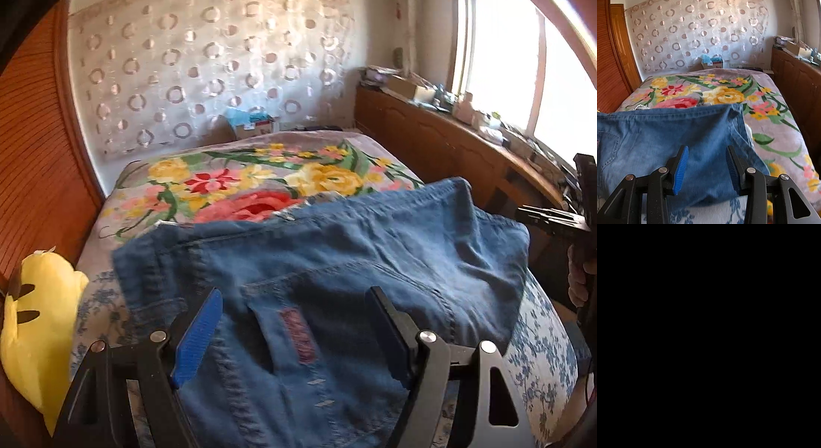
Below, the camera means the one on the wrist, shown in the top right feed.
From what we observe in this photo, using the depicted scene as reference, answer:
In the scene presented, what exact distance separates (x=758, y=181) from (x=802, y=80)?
1458 millimetres

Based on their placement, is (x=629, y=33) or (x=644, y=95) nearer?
(x=644, y=95)

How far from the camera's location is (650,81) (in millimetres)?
1136

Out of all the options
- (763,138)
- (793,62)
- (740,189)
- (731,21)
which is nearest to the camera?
(740,189)

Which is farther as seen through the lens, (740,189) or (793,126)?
(793,126)

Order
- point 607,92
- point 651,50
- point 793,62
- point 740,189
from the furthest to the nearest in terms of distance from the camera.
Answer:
point 651,50
point 793,62
point 607,92
point 740,189

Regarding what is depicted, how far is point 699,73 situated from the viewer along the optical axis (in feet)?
3.85

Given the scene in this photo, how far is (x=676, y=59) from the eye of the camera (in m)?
1.86

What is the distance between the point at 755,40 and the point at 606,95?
2087 mm

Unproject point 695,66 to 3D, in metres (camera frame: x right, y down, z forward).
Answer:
(-0.217, -0.773, 1.926)

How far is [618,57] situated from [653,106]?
84.4 cm

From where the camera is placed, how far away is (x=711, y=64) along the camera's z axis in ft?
5.55

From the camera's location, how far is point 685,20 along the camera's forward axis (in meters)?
1.47

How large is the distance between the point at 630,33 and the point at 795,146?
265.6cm

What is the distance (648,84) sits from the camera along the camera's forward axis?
107.6 cm

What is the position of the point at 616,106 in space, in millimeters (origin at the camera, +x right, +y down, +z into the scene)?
(-962, -79, 1000)

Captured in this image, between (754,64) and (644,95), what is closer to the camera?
(644,95)

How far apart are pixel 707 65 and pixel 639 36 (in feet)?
4.53

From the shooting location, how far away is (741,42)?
161.6cm

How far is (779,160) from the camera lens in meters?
0.41

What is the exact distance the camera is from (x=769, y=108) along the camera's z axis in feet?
2.25

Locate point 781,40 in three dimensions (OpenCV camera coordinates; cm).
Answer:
(108.2, -109.4, 134.5)

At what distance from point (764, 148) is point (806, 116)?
3.146ft
